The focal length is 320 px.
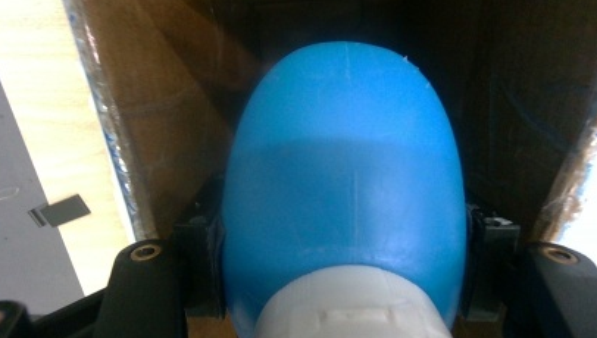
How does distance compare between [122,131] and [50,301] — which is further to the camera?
[50,301]

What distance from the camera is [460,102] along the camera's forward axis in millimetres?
123

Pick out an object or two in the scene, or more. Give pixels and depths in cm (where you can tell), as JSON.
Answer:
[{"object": "white cap", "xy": [352, 307]}, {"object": "blue bottle", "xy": [344, 185], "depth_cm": 6.9}]

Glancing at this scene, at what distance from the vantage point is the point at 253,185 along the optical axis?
75mm

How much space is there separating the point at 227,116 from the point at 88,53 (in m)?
0.069

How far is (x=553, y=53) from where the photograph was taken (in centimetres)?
7.3

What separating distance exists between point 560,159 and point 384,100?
0.133 ft

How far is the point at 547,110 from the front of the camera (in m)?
0.075

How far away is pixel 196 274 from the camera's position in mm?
74

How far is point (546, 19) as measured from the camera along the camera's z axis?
75mm

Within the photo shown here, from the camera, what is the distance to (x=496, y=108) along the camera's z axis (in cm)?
9.8

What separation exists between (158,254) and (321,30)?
0.188 meters

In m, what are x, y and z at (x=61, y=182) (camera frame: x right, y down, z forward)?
(-0.214, 0.013, 0.283)

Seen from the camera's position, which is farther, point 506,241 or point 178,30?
point 178,30

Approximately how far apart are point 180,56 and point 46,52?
0.714ft

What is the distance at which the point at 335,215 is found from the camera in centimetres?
6.8

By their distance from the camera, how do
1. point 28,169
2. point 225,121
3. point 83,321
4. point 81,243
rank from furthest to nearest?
point 81,243 → point 28,169 → point 225,121 → point 83,321

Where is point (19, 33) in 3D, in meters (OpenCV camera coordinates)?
(-0.208, -0.102, 0.235)
